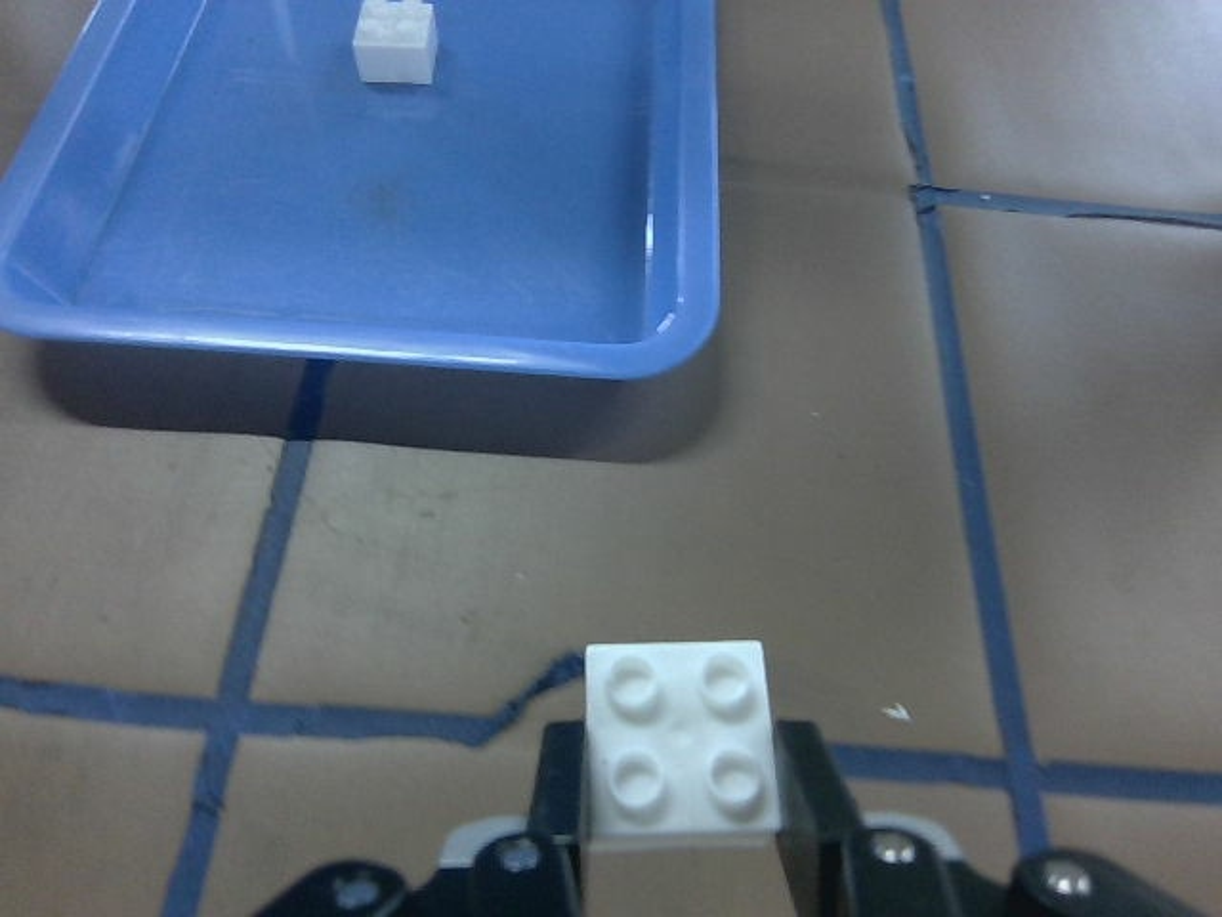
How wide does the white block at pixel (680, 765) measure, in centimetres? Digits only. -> 3.2
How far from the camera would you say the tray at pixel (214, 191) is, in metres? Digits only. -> 0.368
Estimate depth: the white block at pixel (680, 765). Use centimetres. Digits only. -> 15.1
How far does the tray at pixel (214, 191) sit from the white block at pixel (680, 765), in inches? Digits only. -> 12.8
